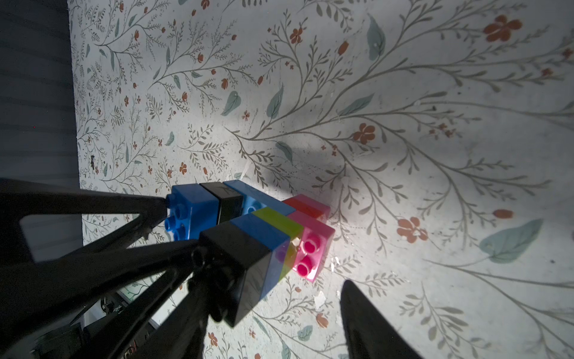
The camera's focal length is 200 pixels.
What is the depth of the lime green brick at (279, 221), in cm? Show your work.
Physical size: about 3.0 cm
Edges: (261, 208), (300, 235)
Size in pixels = sqrt((300 - 261)^2 + (235 - 208)^2) = 47 px
Depth = focal length * physical size / size in pixels = 200 * 3.0 / 47 = 12.8 cm
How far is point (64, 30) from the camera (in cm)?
48.8
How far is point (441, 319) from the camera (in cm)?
14.4
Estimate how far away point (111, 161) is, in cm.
41.2
